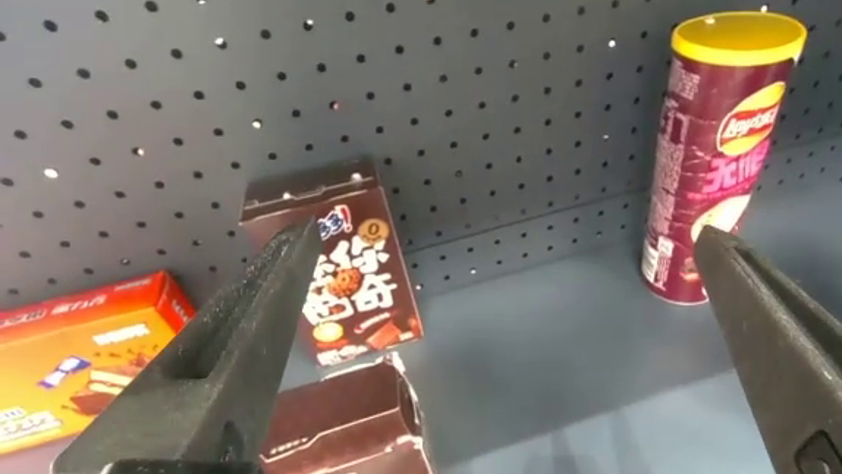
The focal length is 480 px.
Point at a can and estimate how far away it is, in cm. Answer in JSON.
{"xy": [735, 47], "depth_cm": 26.7}
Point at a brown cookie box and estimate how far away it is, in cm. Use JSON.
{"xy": [360, 317], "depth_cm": 36.9}
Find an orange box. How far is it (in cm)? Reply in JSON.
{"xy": [82, 339], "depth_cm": 31.5}
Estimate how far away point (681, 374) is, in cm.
35.1
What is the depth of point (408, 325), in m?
0.39
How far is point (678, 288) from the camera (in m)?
0.39
